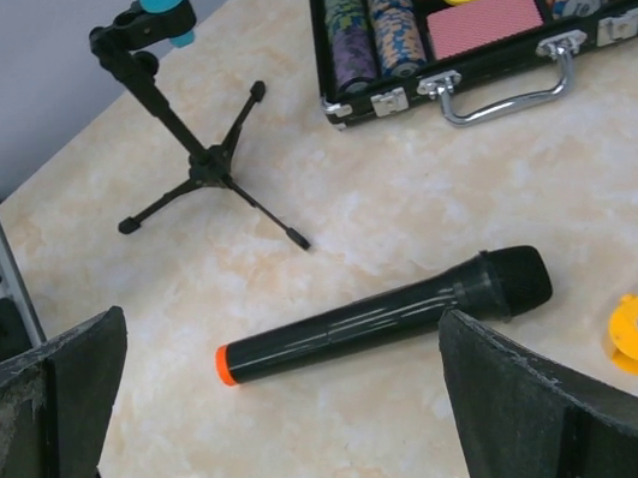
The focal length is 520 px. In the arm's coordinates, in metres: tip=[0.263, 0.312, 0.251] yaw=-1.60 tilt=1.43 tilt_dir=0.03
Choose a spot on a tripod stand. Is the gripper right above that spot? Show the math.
Tripod stand: at (196, 162)
Where the gripper would land: (420, 458)
Error right in the image ≈ -0.166 m
Error up in the image ≈ 0.262 m
Image right, in the arm's axes = (cos(yaw), sin(yaw)) = (cos(-1.60), sin(-1.60)) = (-0.029, -1.000)
Image up, in the arm's axes = (-sin(yaw), cos(yaw)) = (1.000, -0.029)
Move = error right * image right + error up * image up = -0.166 * (-0.029, -1.000) + 0.262 * (1.000, -0.029) = (0.267, 0.158) m
Goal = tip + move = (0.263, 0.312) + (0.267, 0.158) = (0.530, 0.470) m
Distance to move = sqrt(0.267^2 + 0.158^2) = 0.310 m
Lined up (within 0.02 m)? 0.310 >= 0.02, so no
